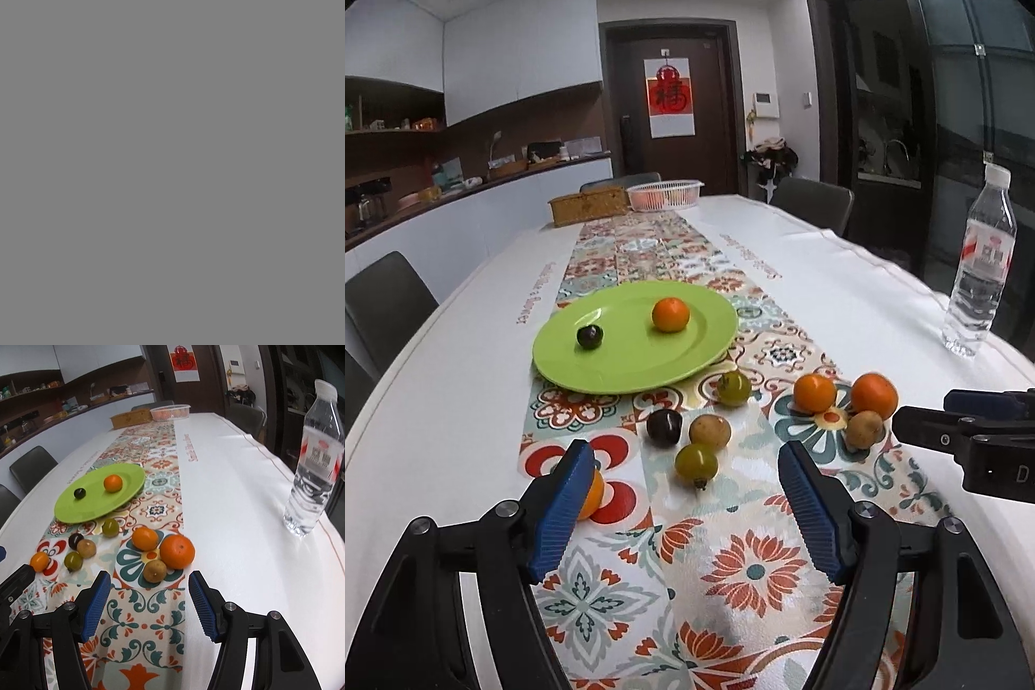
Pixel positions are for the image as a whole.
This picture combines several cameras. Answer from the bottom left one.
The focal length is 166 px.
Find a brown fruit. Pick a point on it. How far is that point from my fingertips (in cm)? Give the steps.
Where the fingertips would meet: at (151, 574), depth ≈ 12.9 cm
Brown fruit: at (154, 571), depth ≈ 17.2 cm
Ahead = object depth − fingertip depth = 17.2 − 12.9 = 4.3 cm
Right of the fingertips ≈ 0.4 cm
Down from the fingertips ≈ 0.8 cm
Total distance = √(ahead² + right² + down²) = √(4.3² + 0.4² + 0.8²) = 4.4 cm
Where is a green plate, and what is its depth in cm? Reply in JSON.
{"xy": [94, 505], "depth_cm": 32.3}
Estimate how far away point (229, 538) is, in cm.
20.6
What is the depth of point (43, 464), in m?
0.981
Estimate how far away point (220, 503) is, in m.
0.256
